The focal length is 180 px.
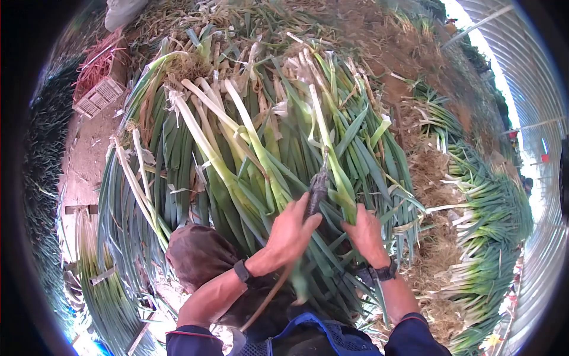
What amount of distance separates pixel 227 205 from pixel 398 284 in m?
0.473

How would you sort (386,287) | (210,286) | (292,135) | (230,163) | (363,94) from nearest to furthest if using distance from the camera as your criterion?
(210,286), (386,287), (230,163), (292,135), (363,94)

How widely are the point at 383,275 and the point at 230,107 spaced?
2.190 feet

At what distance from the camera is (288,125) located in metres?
0.567

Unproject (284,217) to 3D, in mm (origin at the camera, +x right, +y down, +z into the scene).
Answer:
(-25, 70, 347)

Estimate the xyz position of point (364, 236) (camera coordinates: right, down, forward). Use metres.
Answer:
(0.150, 0.123, 0.372)

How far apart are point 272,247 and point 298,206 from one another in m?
0.097

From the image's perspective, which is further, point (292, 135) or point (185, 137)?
point (292, 135)

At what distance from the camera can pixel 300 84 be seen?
0.619m

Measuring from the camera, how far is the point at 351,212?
17.10 inches

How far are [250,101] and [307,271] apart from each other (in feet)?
1.865

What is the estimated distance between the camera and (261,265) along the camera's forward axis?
11.67 inches

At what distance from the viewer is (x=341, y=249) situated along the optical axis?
523mm

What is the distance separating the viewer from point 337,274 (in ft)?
1.444

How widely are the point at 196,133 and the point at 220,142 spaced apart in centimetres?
9.7

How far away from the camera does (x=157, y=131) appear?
16.20 inches

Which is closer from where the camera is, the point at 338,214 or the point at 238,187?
the point at 238,187

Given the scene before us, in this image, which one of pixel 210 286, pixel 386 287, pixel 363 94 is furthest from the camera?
pixel 363 94

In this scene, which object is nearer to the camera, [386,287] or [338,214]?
[386,287]

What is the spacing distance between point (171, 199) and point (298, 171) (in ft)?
1.286

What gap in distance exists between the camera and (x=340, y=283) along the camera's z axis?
0.439 metres

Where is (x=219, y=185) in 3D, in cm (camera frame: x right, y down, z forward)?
(-21.2, 1.2, 46.5)

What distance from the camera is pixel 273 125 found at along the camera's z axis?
56.4 cm
